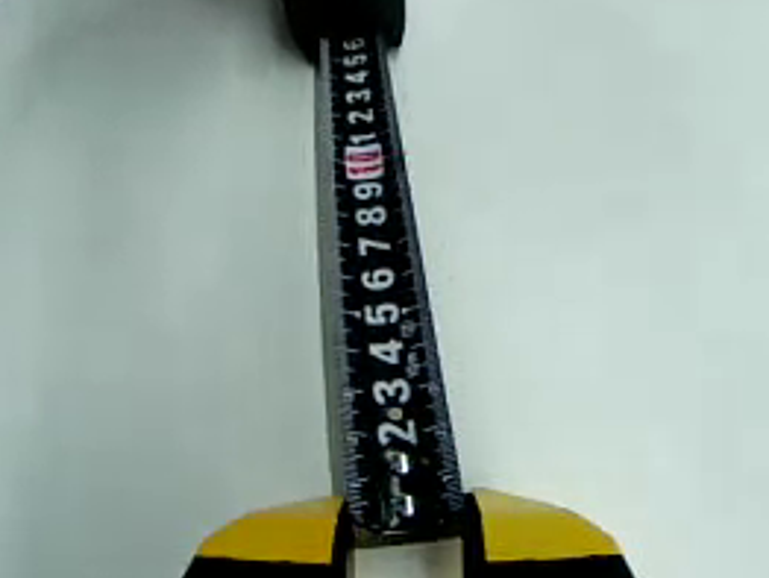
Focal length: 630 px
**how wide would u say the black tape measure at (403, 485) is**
2.3 centimetres wide.

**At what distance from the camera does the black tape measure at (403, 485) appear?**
It's 11.1 centimetres away.

